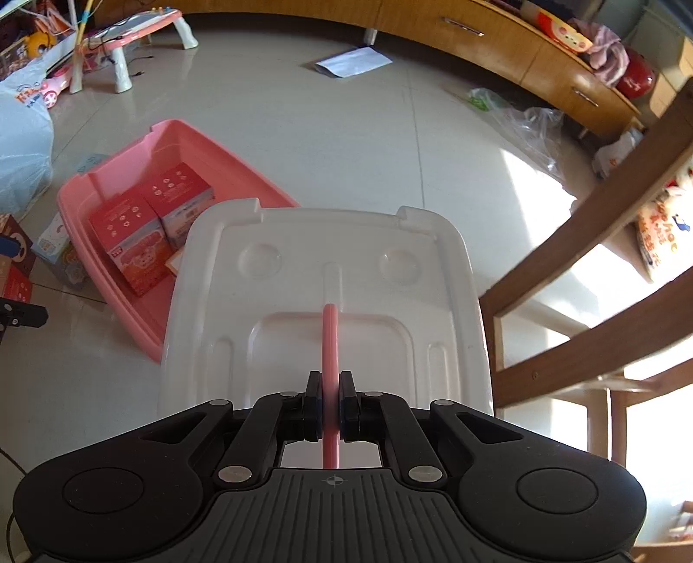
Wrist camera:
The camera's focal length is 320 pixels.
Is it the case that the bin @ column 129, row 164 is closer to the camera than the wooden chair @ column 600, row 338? nope
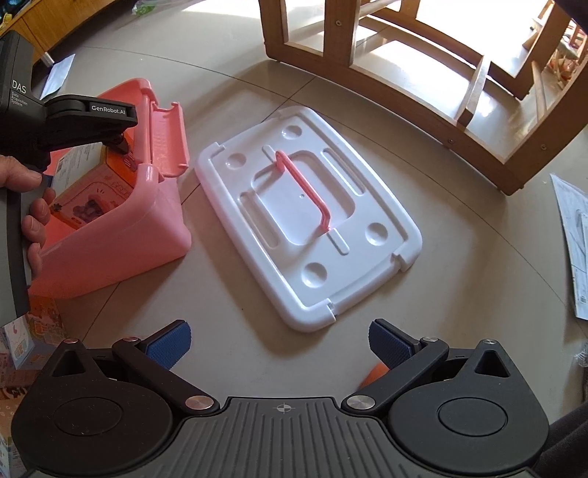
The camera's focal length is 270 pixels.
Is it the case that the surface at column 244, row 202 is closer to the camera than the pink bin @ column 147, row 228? nope
